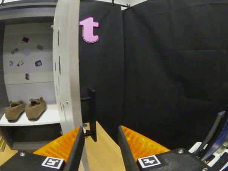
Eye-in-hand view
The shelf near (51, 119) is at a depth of 54.0 centimetres.
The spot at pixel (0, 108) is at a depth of 45.3 centimetres.
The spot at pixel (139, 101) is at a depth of 108.7 centimetres.
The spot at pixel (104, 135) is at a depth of 70.5 centimetres.
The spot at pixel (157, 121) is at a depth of 94.7 centimetres.
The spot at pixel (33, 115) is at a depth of 49.6 centimetres.
